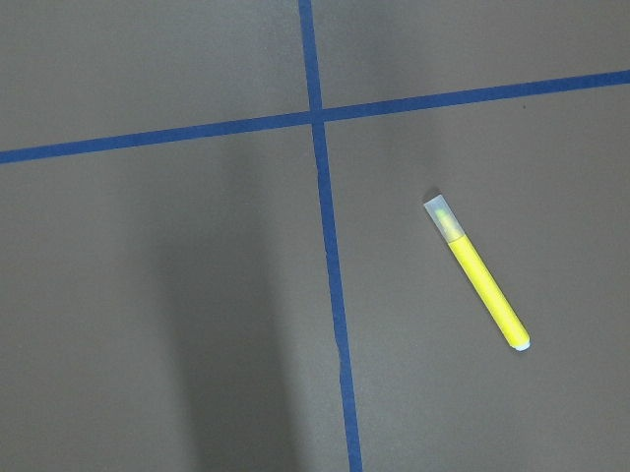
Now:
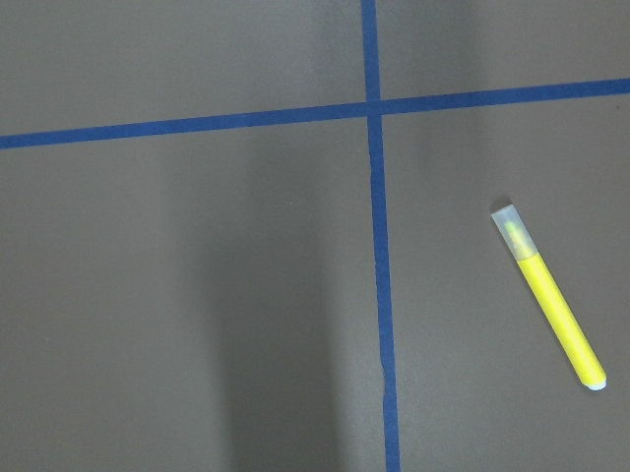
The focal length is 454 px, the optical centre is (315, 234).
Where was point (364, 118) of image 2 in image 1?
[309, 125]
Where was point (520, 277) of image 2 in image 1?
[451, 258]
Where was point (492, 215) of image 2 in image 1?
[425, 205]
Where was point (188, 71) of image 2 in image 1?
[146, 88]
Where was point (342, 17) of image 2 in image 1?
[284, 36]
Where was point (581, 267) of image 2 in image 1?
[502, 246]
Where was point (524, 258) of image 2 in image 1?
[453, 239]
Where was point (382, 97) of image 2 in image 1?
[324, 107]
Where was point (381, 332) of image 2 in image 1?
[335, 315]
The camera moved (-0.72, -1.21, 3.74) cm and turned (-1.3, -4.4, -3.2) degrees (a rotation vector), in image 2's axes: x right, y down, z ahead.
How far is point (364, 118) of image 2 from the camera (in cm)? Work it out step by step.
Same point in image 1: (309, 125)
Lens distortion: small
Without the rotation = (309, 125) rotated by (1.3, 4.4, 3.2) degrees = (350, 115)
Parallax in x = 350 - 364 = -14 px
Pixels from centre = 350 - 315 = 35 px
Depth = (focal length * move right - pixels from centre * move ahead) / parallax = (454 * (-0.72) - 35 * 3.74) / (-14) = (-326.88 - 130.9) / (-14) = -457.78 / (-14) = 32.7 cm
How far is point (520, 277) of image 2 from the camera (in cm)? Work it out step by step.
Same point in image 1: (451, 258)
Lens distortion: small
Without the rotation = (451, 258) rotated by (1.3, 4.4, 3.2) degrees = (488, 257)
Parallax in x = 488 - 520 = -32 px
Pixels from centre = 488 - 315 = 173 px
Depth = (focal length * move right - pixels from centre * move ahead) / parallax = (454 * (-0.72) - 173 * 3.74) / (-32) = (-326.88 - 647.02) / (-32) = -973.9 / (-32) = 30.4 cm
